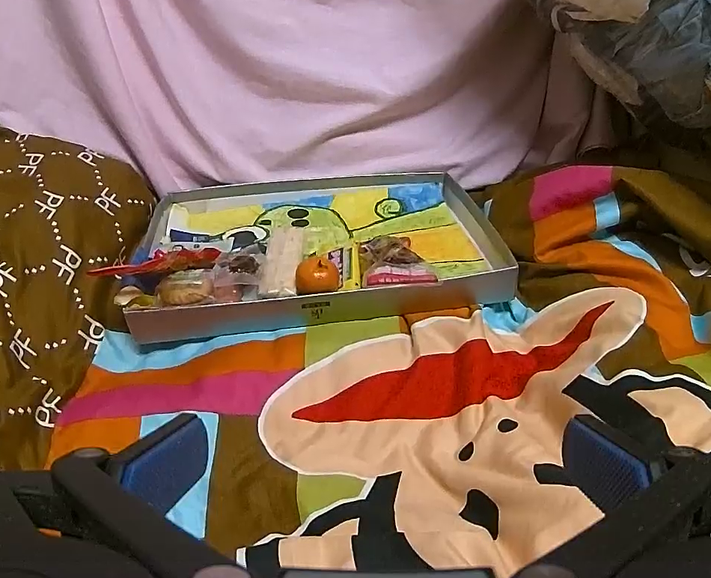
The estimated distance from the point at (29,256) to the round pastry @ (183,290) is 16.1cm.
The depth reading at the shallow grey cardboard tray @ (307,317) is 46.5cm.
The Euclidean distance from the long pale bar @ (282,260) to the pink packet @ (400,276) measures 11.1cm.
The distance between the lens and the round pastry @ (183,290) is 45.6cm.
